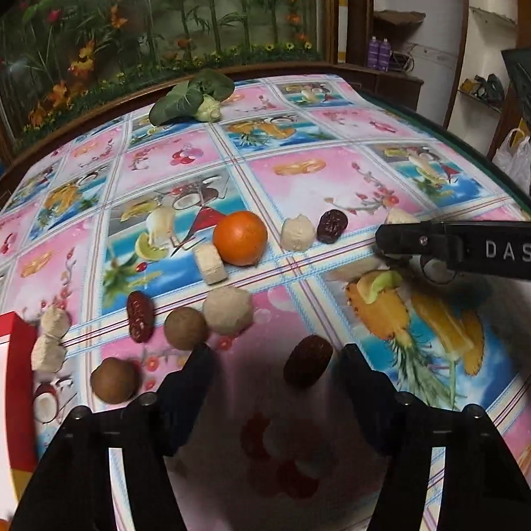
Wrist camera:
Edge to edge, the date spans 0.018 m.
